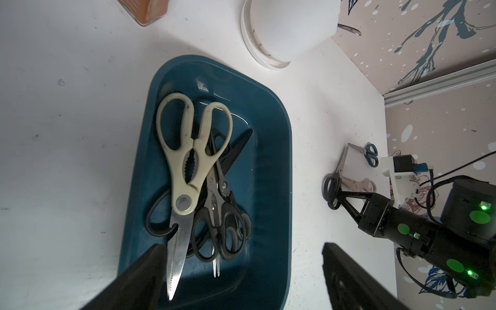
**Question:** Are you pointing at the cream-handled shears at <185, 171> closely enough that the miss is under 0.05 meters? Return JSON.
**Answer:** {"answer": false}

